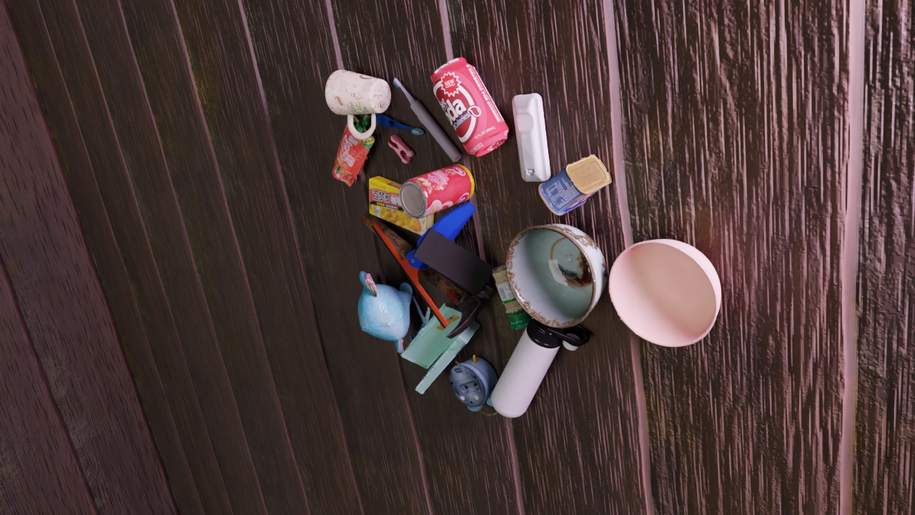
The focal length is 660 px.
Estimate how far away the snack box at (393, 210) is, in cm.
124.8
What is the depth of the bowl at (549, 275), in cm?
99.5
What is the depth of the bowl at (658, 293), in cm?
89.7
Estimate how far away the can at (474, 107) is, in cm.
102.9
